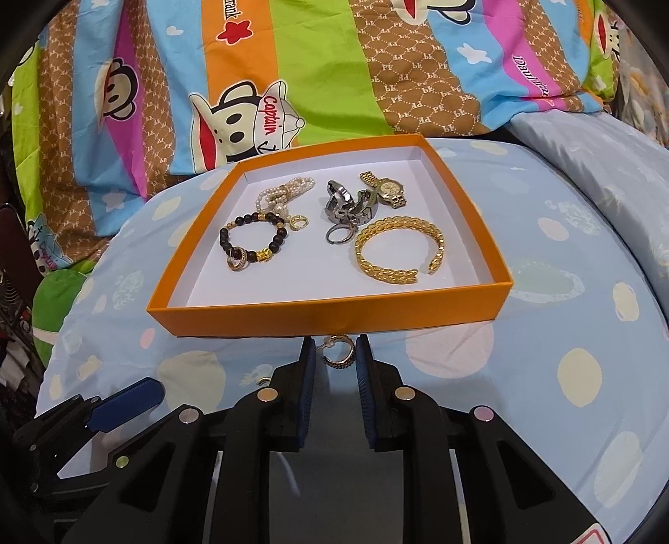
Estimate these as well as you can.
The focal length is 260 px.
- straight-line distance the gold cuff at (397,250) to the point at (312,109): 31.6 cm
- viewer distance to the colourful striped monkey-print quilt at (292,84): 32.8 cm
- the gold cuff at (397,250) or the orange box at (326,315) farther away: the gold cuff
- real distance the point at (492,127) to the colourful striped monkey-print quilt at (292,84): 31.7 cm
